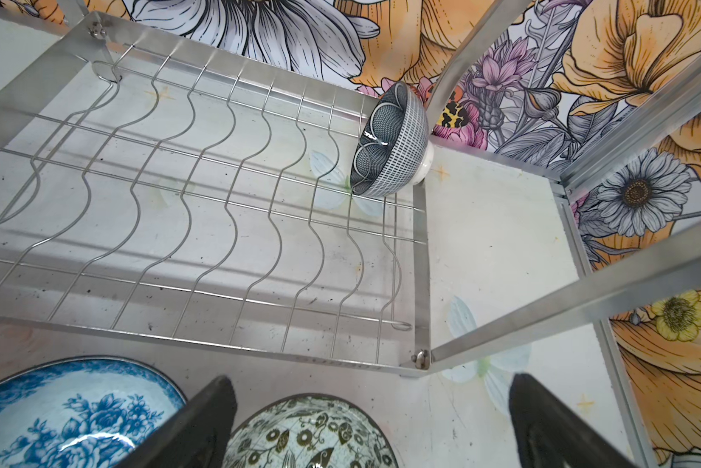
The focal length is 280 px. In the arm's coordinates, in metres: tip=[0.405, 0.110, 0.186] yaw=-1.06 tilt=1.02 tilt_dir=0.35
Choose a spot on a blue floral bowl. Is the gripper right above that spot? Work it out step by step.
Blue floral bowl: at (71, 413)
Where the gripper would land: (330, 400)
Gap right in the picture ≈ -0.150 m
Gap up in the picture ≈ -0.005 m
Picture right, in the arm's axes = (cos(yaw), sin(yaw)) = (cos(-1.06), sin(-1.06)) = (0.489, -0.872)
Picture up, in the arm's axes = (-sin(yaw), cos(yaw)) = (0.872, 0.489)
Move = gap right * picture right + gap up * picture up = -0.150 * (0.489, -0.872) + (-0.005) * (0.872, 0.489) = (-0.078, 0.128) m
Goal = tip + move = (0.405, 0.110) + (-0.078, 0.128) = (0.327, 0.238) m
Length of the move = sqrt((-0.078)^2 + 0.128^2) = 0.150 m
Lined up (within 0.02 m)? 0.150 >= 0.02, so no
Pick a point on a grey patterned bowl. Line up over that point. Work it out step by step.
Grey patterned bowl: at (393, 151)
Where the gripper would land: (330, 400)
Gap right in the picture ≈ 0.039 m
Gap up in the picture ≈ 0.172 m
Picture right, in the arm's axes = (cos(yaw), sin(yaw)) = (cos(-1.06), sin(-1.06)) = (0.489, -0.872)
Picture up, in the arm's axes = (-sin(yaw), cos(yaw)) = (0.872, 0.489)
Move = gap right * picture right + gap up * picture up = 0.039 * (0.489, -0.872) + 0.172 * (0.872, 0.489) = (0.169, 0.050) m
Goal = tip + move = (0.405, 0.110) + (0.169, 0.050) = (0.574, 0.160) m
Length of the move = sqrt(0.169^2 + 0.050^2) = 0.176 m
Already lined up (within 0.02 m)? 0.176 >= 0.02, so no
